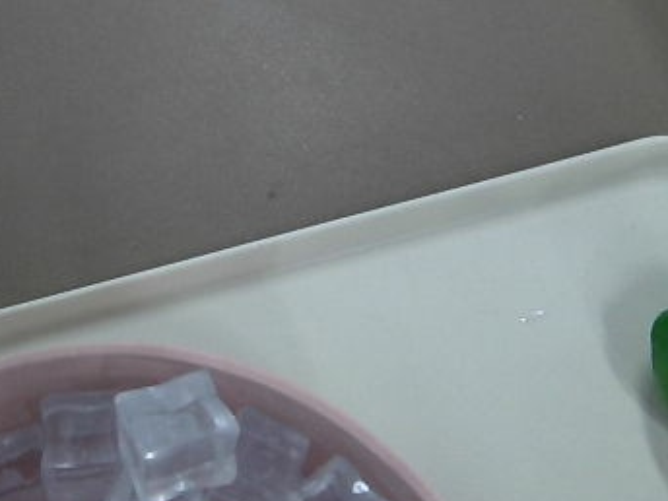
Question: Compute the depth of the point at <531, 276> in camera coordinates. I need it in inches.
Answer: Approximately 12.9in.

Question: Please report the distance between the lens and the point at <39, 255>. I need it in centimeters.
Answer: The camera is 32.4cm from the point at <39, 255>.

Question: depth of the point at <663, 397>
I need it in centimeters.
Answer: It's about 29.9cm away.

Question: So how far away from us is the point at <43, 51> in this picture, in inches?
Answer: Its depth is about 13.8in.

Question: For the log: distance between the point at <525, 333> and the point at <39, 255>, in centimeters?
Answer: Close to 17.6cm.

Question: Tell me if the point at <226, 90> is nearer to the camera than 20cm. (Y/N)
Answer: N.

